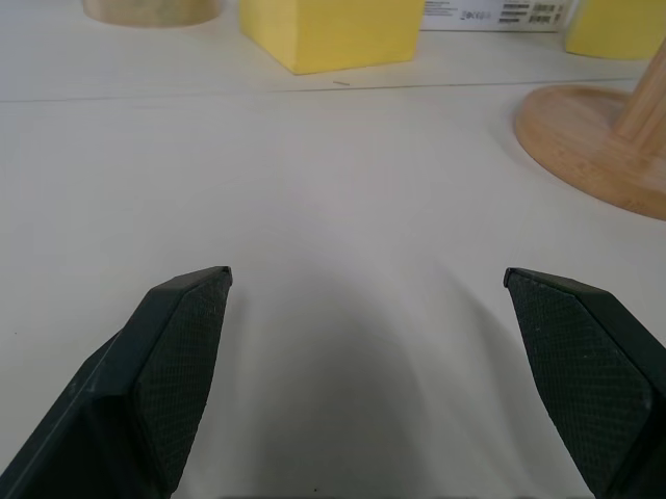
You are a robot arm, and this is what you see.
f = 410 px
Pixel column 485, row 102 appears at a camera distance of 10.4 in.
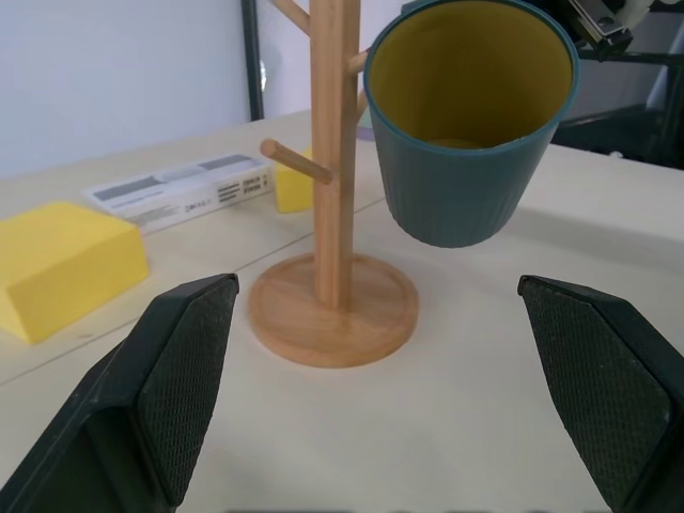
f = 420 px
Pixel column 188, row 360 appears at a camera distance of 2.9 in.
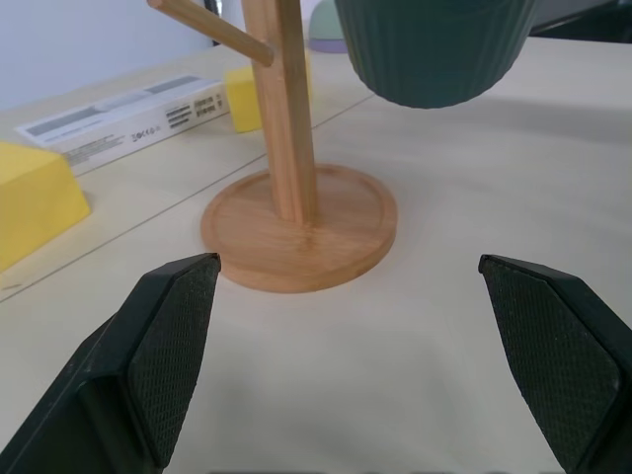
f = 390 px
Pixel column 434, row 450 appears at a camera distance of 5.5 in.
